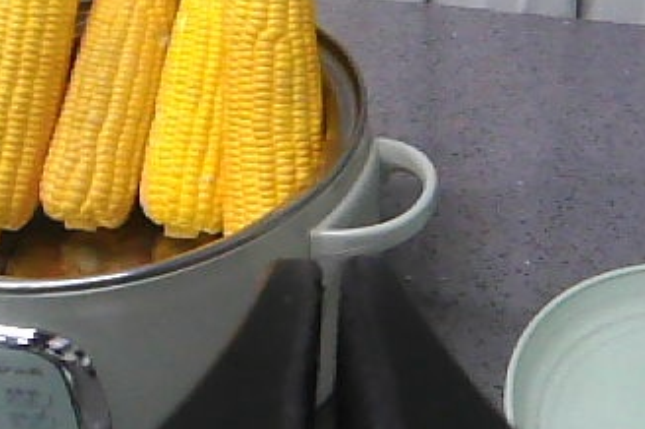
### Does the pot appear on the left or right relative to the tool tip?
Left

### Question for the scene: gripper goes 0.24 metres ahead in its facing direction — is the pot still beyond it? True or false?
False

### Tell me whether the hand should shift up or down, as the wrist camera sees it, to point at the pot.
Down

